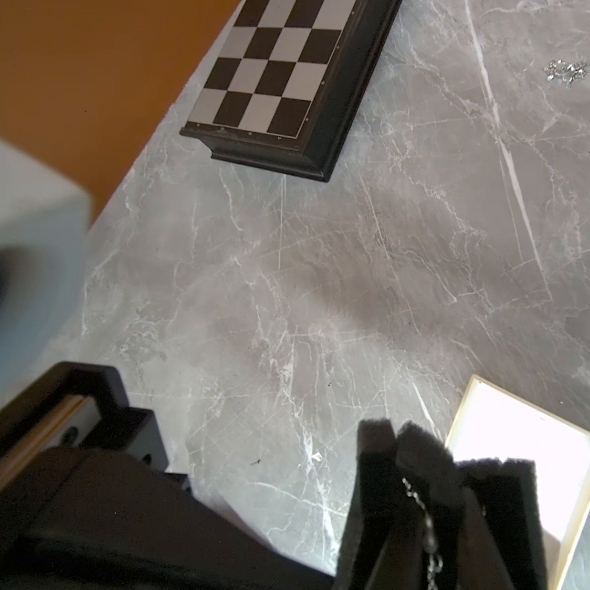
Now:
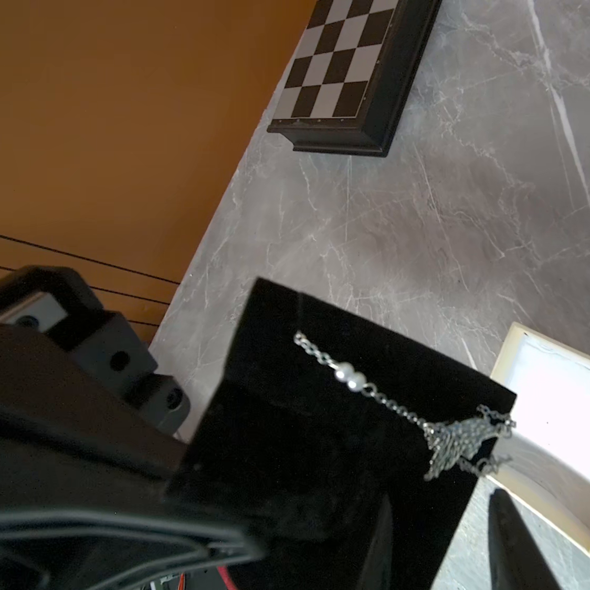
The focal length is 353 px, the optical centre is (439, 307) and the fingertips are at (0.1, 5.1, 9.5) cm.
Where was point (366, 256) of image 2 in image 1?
[304, 288]
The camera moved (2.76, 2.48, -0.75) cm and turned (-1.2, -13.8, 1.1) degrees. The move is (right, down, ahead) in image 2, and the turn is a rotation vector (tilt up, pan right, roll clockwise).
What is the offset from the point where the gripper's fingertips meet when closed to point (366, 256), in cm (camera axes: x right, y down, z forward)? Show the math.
Match in image 1: (304, 288)
Lens distortion: small
Without the rotation = (304, 288) rotated by (1.2, 13.8, -1.1) degrees = (394, 284)
Shift in x = 394 - 366 = 28 px
Pixels from centre = 394 - 439 = -45 px
Depth = (focal length * move right - pixels from centre * move ahead) / shift = (353 * 2.76 - (-45) * (-0.75)) / 28 = (974.28 - 33.75) / 28 = 940.53 / 28 = 33.6 cm
Right of the camera: about -6.9 cm
Down from the camera: about -4.5 cm
From the fingertips = (right, down, depth) - fingertips = (-6.9, -4.5, 33.6) - (0.1, 5.1, 9.5) = (-7.0, -9.6, 24.1) cm
Between the fingers? no
